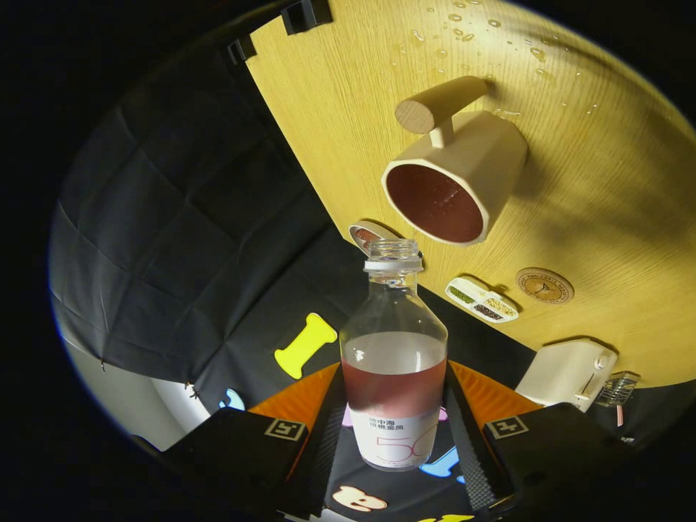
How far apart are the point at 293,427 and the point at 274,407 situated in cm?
2.7

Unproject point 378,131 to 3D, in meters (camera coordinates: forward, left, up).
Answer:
(0.275, -0.031, 0.201)

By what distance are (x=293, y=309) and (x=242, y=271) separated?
0.999 feet

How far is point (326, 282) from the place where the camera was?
3.131ft

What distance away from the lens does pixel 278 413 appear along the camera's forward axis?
85 mm

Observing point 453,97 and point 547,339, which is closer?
point 453,97

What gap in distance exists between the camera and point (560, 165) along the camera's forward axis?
0.394 ft

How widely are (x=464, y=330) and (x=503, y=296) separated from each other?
13.11 inches

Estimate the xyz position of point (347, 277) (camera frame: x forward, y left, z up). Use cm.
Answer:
(92.2, 0.3, -7.2)

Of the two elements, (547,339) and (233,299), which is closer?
(547,339)

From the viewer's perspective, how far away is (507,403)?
0.233 ft

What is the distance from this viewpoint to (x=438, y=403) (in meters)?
0.11

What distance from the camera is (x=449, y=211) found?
177 millimetres

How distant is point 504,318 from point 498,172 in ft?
1.31

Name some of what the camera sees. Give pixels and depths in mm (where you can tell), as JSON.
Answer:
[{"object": "bottle", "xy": [394, 377], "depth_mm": 100}, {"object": "small tray", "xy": [482, 298], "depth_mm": 403}, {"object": "cup", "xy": [460, 185]}, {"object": "coaster", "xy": [544, 286], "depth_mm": 250}, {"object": "desk", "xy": [617, 217]}]

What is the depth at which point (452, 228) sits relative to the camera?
169 mm

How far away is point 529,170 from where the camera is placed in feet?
0.50

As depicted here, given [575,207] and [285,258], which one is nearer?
[575,207]
